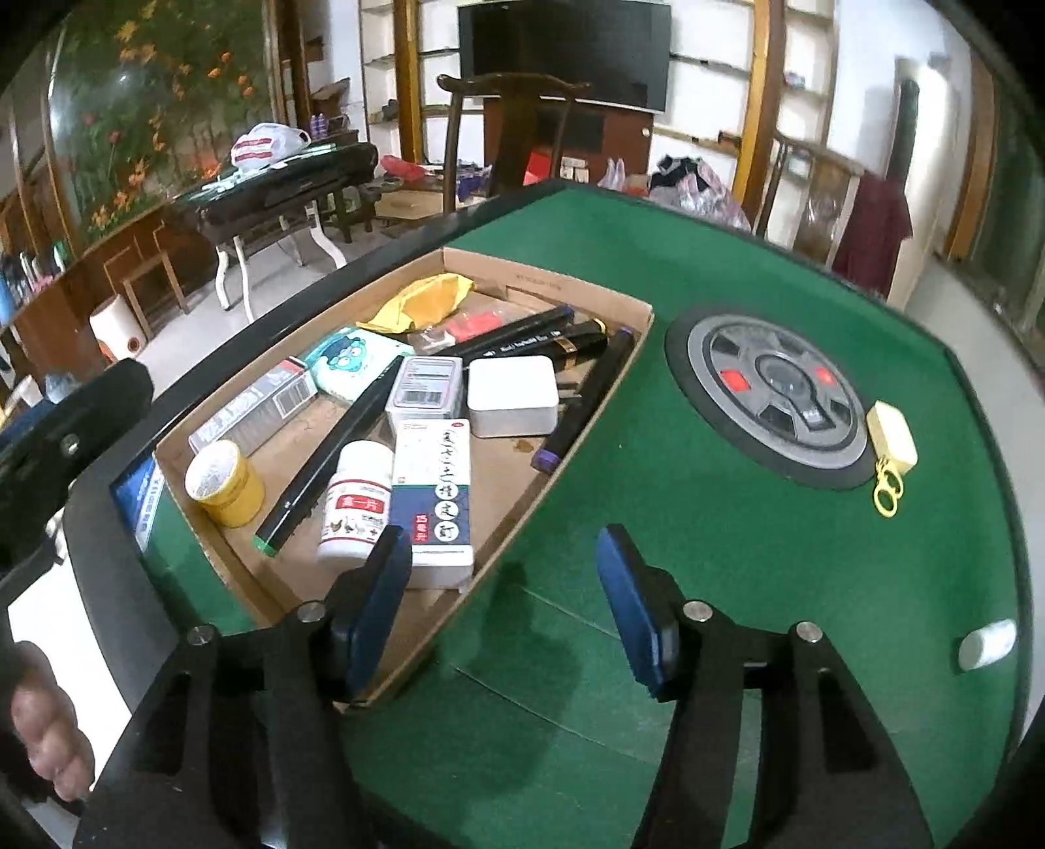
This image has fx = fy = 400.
Locate the round grey hub with one point. Answer None if you can't see it. (776, 397)
Point to a white pill bottle, then give the depth in inches. Answer None if you can't see it. (355, 499), 6.6 inches
Where in the image do you see the green table, and how far from the camera (in inches)? Answer None if you can't see it. (717, 554), 7.4 inches
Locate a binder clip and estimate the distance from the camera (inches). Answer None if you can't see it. None
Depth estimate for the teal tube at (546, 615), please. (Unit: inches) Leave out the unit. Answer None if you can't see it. None
